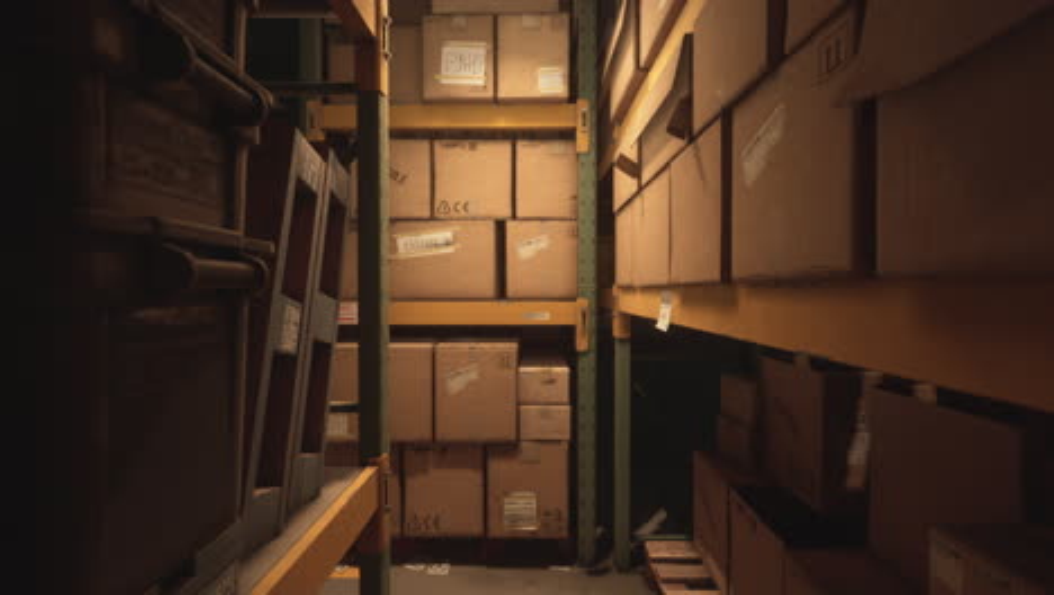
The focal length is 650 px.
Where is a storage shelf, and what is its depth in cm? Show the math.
Position in the image: (451, 118)
Edge pixels: (311, 118), (575, 118)
Span in the image = 575 - 311 = 264 px
Physical span ≈ 153.5 cm
Depth = focal length × physical span / span in the image = 650 × 153.5 / 264 = 377.9 cm
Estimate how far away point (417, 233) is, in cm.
385.7
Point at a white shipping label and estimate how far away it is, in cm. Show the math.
Position in the image: (764, 145)
Edge pixels: (746, 183), (782, 104)
Span in the image = √((782 - 746)² + (183 - 104)²) = 87 px
Physical span ≈ 20.0 cm
Depth = focal length × physical span / span in the image = 650 × 20.0 / 87 = 149.4 cm
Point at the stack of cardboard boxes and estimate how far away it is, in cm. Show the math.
Position in the image: (467, 438)
Edge pixels: (336, 368), (566, 487)
Span in the image = √((566 - 336)² + (487 - 368)²) = 259 px
Physical span ≈ 151.4 cm
Depth = focal length × physical span / span in the image = 650 × 151.4 / 259 = 380.0 cm
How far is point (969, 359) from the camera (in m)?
0.962
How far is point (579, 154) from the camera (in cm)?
383.0
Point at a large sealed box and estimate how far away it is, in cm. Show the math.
Position in the image: (699, 212)
Edge pixels: (694, 282), (715, 122)
Span in the image = √((715 - 694)² + (282 - 122)²) = 161 px
Physical span ≈ 47.7 cm
Depth = focal length × physical span / span in the image = 650 × 47.7 / 161 = 192.6 cm
